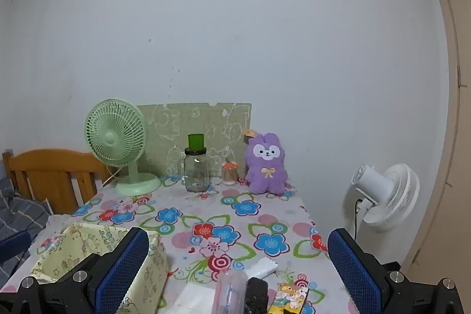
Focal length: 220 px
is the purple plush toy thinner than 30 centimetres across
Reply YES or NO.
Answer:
YES
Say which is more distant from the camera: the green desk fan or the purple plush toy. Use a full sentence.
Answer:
When the green desk fan and the purple plush toy are compared by camera distance, the farther is the purple plush toy.
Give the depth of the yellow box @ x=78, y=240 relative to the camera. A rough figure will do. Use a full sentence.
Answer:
The camera sees the yellow box @ x=78, y=240 at a depth of 33 centimetres.
